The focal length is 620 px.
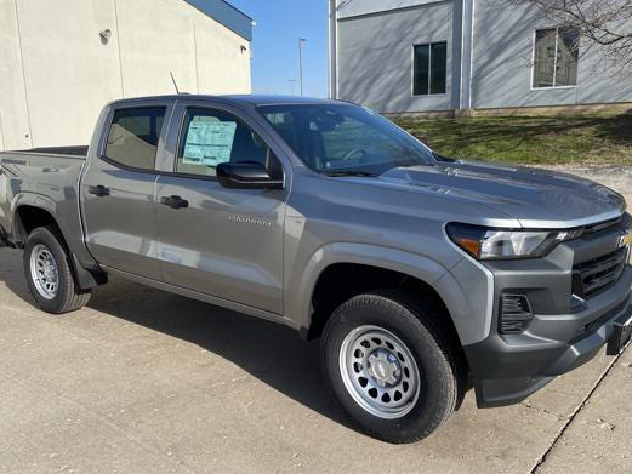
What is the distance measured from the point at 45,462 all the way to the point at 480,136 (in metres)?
18.4

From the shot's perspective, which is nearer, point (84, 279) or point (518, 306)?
point (518, 306)

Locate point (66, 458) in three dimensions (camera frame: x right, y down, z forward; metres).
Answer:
(-1.29, 1.15, 3.22)

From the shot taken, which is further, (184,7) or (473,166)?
(184,7)

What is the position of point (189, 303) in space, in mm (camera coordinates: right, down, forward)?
(-1194, 631, 5901)

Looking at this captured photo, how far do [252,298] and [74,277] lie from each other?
227 centimetres

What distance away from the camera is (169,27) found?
57.4 feet

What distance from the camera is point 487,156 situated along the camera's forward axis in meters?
17.6

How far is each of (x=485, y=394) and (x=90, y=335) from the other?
3379mm

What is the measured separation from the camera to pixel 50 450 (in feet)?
10.8

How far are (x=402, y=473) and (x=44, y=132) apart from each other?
14110mm

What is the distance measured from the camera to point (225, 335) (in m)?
5.05

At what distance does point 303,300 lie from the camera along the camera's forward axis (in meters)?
3.57

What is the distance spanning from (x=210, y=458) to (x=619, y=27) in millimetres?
21227

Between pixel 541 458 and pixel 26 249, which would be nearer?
pixel 541 458

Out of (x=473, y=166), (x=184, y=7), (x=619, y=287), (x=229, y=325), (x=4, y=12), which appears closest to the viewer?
(x=619, y=287)

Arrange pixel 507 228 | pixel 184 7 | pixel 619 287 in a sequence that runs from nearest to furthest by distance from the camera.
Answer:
pixel 507 228 < pixel 619 287 < pixel 184 7

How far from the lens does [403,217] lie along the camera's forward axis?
10.2 feet

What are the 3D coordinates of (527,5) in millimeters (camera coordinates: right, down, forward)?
(7362, -8082, 21747)

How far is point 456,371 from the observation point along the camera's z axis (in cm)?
313

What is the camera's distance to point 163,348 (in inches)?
187

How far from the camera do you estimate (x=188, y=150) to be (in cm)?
432

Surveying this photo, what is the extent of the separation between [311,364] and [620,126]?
17.8 m
